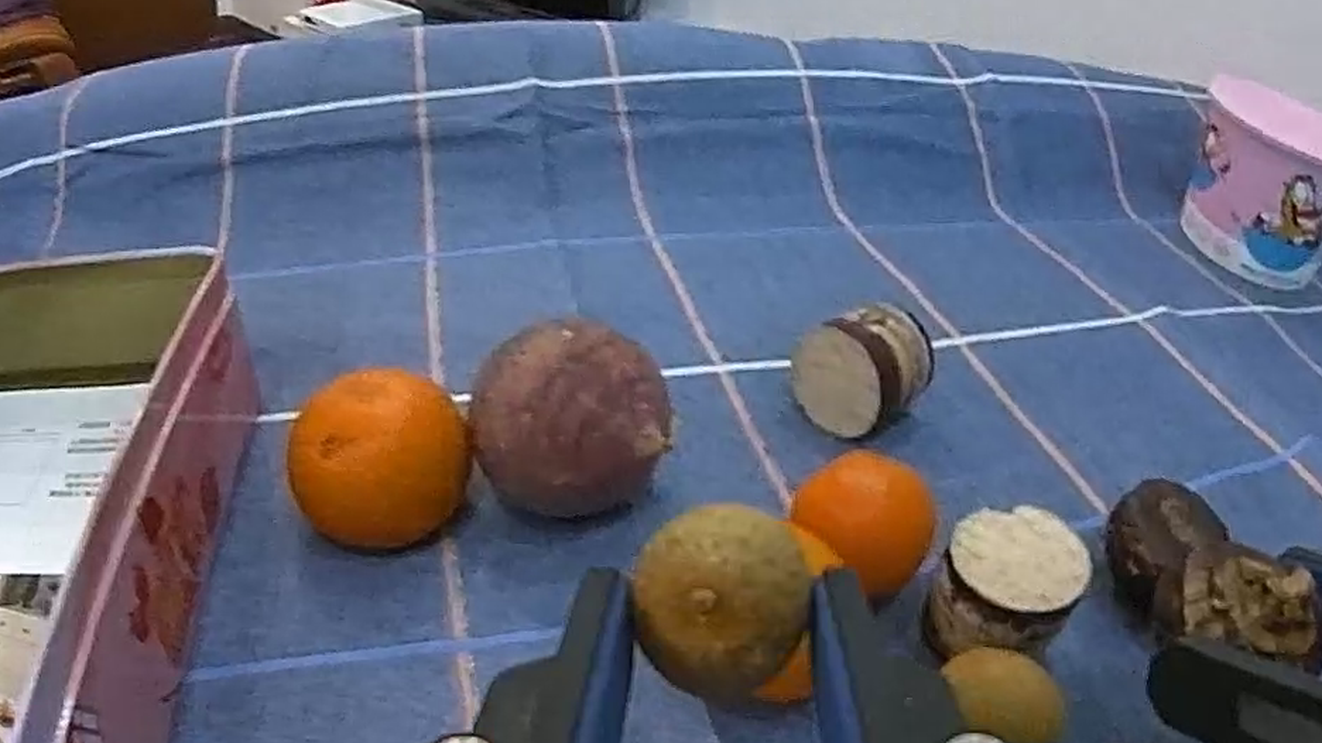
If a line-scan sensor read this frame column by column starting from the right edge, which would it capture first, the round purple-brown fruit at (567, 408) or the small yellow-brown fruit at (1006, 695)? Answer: The small yellow-brown fruit.
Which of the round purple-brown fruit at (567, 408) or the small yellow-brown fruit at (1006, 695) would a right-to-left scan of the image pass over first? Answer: The small yellow-brown fruit.
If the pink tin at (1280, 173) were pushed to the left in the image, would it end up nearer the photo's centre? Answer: Yes.
